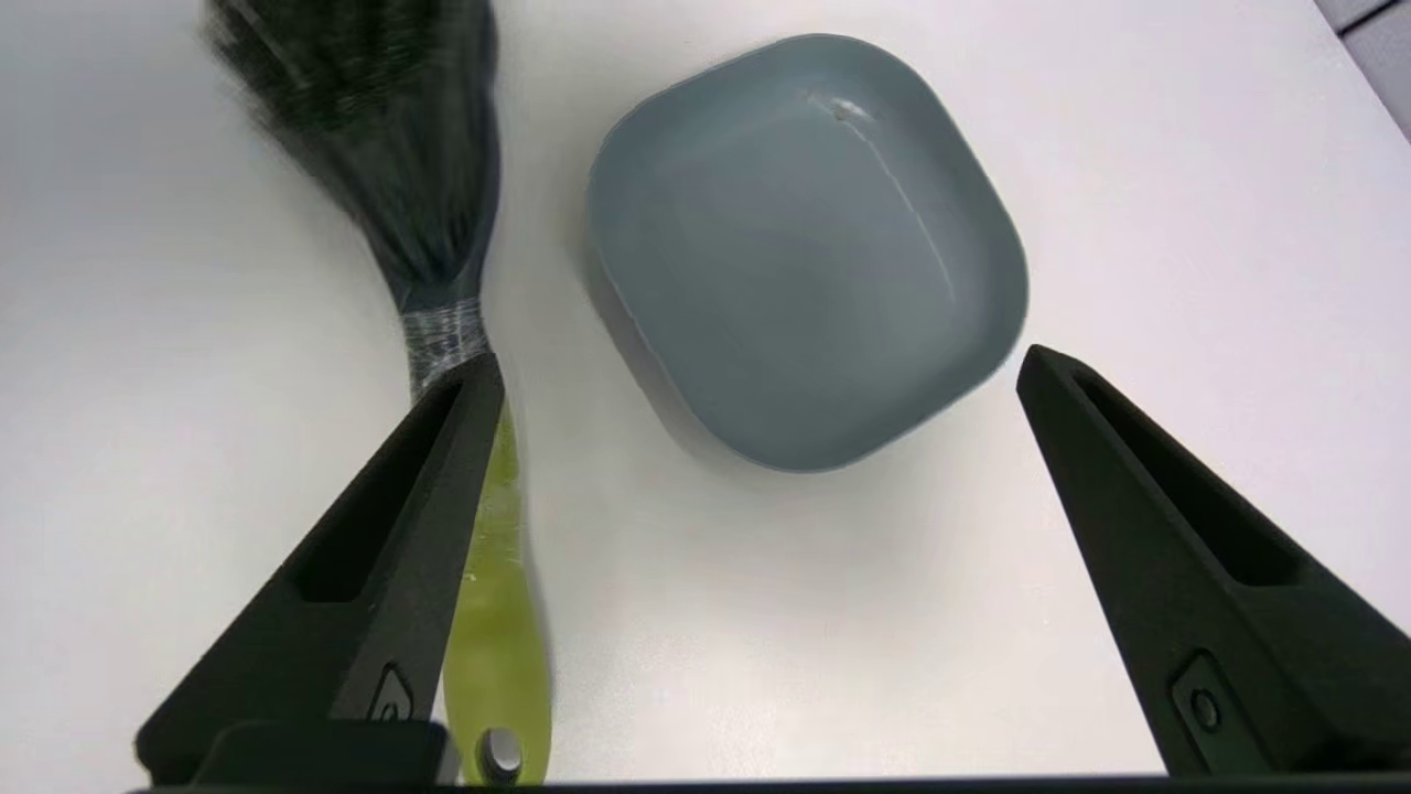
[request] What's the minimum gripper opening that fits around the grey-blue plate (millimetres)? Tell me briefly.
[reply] Just about 135 mm.
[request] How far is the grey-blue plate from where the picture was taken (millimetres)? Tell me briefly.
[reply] The depth is 255 mm.
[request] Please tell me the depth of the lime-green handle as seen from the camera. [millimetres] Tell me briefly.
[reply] It's 192 mm away.
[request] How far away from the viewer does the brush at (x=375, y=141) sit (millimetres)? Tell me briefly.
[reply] I'd estimate 198 mm.
